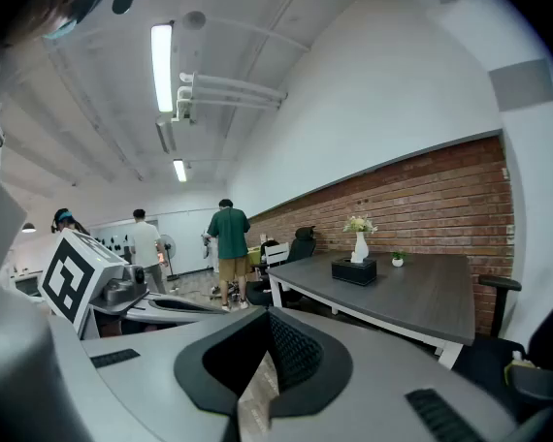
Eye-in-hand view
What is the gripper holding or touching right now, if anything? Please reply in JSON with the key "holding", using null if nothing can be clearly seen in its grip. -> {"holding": null}
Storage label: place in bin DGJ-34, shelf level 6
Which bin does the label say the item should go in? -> Bin DGJ-34
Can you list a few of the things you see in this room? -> Table, vase of flowers, office chairs, people, ceiling lights
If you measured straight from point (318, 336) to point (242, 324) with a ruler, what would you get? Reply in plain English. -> Around 4.6 centimeters.
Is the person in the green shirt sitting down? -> No, that person is standing.
